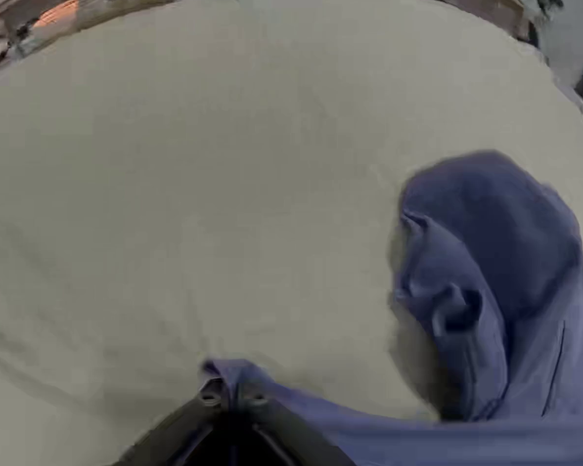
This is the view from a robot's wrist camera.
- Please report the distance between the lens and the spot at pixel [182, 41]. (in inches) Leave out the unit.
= 11.2
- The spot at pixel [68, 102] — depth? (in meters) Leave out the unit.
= 0.218
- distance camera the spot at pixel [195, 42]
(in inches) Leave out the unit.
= 10.9
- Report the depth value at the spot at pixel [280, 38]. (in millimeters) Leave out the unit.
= 281
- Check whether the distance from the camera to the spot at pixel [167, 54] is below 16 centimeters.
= no
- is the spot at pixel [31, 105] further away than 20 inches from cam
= no
